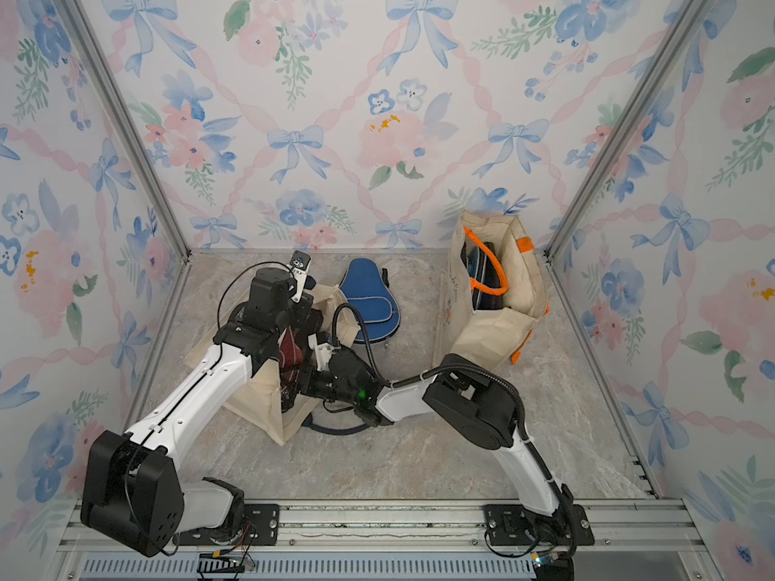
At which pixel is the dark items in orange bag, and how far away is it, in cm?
(481, 269), 93.2 cm
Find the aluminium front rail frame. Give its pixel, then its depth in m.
(299, 529), 0.765 m
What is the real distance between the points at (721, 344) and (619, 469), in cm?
32.7
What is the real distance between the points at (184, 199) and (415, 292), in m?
0.723
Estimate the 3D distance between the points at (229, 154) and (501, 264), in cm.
75.1
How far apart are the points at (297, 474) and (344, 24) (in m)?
0.944
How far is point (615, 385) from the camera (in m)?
0.988
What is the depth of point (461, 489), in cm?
80.2
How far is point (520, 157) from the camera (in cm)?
101.6
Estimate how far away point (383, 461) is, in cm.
83.5
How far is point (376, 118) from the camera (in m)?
0.941
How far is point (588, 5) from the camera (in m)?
0.762
